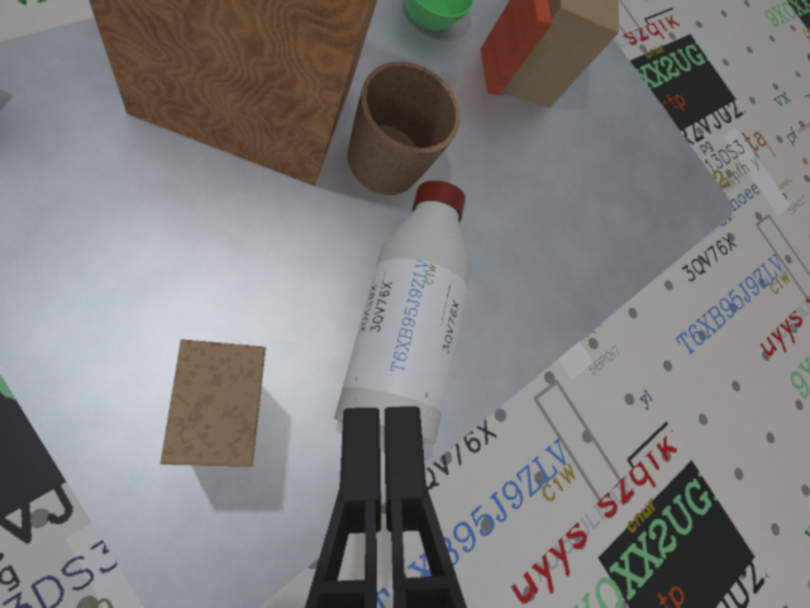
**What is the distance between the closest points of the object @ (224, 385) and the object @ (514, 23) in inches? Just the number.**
10.2

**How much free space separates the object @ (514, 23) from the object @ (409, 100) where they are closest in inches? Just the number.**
3.0

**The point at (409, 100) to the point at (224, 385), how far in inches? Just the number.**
8.4

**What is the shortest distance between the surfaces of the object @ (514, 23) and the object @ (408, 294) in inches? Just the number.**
4.5

